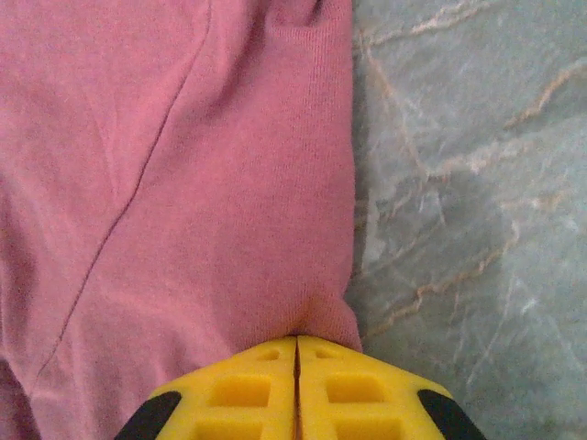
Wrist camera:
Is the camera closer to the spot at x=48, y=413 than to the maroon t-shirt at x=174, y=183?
No
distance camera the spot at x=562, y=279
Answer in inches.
3.0 inches
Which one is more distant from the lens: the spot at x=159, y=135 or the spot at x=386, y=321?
The spot at x=159, y=135
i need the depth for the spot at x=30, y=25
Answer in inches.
5.3 inches
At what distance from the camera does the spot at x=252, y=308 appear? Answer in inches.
3.7 inches
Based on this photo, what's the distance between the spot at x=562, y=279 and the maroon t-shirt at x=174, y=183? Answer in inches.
4.1 inches
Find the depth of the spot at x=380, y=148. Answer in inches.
3.5 inches
